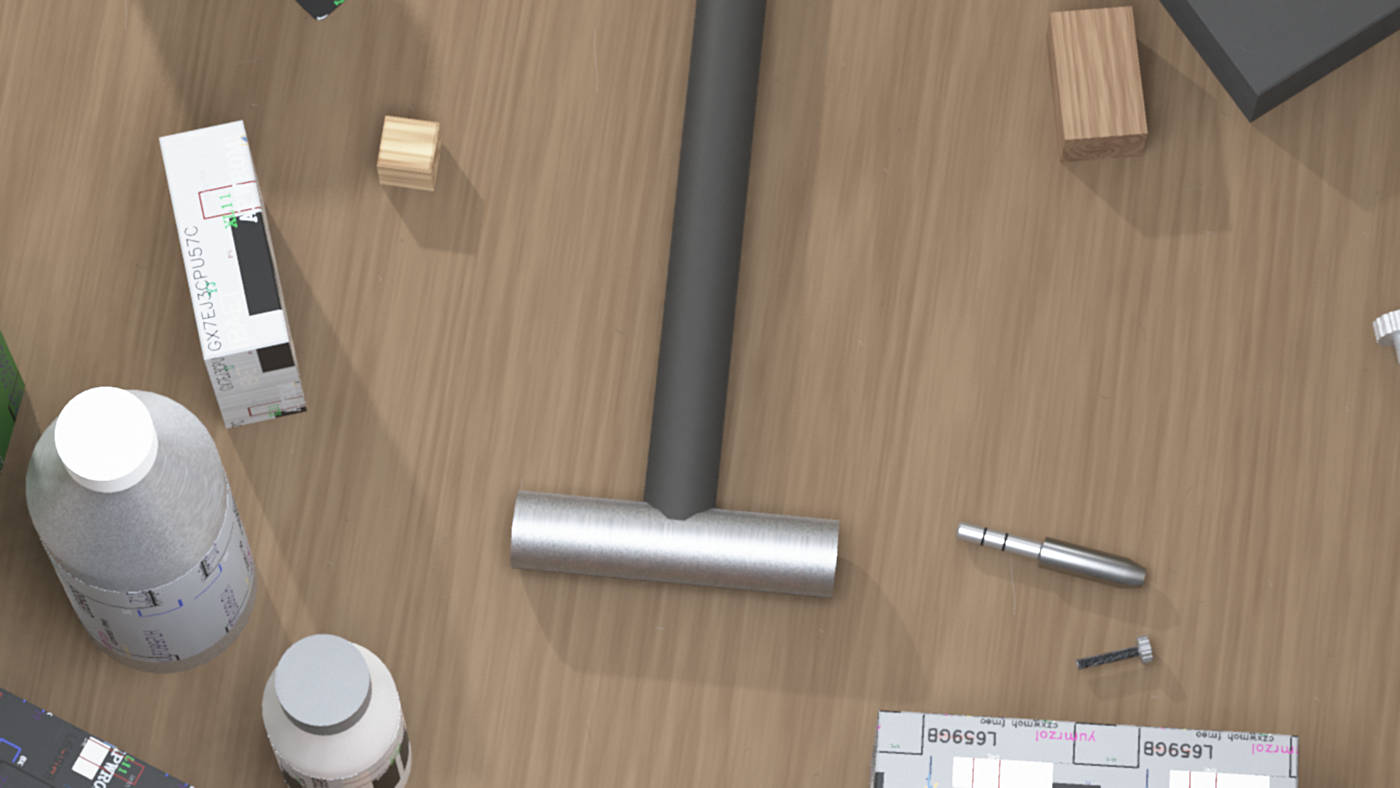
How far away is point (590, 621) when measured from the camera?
5.163ft

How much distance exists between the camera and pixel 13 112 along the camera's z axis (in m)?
1.632

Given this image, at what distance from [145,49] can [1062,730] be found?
421mm

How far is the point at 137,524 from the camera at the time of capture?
1.440 metres

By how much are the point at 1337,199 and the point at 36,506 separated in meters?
0.477

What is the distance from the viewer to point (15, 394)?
1.586 meters

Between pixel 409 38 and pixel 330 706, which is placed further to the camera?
pixel 409 38

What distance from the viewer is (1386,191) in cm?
162.3

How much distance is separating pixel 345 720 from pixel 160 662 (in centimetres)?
12.2

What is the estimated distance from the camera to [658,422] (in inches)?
61.99

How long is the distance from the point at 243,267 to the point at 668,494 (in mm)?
163

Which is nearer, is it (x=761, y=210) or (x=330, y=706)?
(x=330, y=706)

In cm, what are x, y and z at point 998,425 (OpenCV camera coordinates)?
(10.4, 1.1, 159.6)

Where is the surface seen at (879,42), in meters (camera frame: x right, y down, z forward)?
(0.064, -0.125, 1.640)

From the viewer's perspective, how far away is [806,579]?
61.27 inches

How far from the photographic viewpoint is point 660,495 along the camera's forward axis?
1.563 meters
